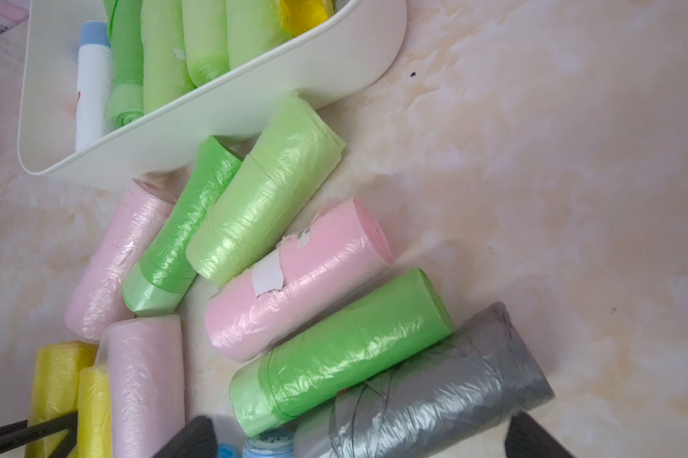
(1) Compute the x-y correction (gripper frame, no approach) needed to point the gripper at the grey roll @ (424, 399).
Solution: right 3.6 cm; down 5.6 cm
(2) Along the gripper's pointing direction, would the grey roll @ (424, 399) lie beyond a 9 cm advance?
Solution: no
